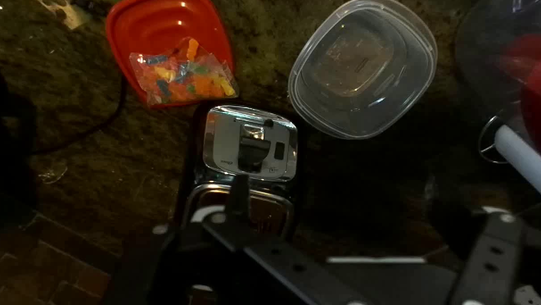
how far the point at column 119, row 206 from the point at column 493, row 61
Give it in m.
0.675m

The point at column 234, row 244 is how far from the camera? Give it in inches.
3.8in

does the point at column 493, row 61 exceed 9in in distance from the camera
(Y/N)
Y

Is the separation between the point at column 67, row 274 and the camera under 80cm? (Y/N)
Y

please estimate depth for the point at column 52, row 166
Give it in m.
0.580m

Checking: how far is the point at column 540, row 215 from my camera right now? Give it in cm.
62.8cm

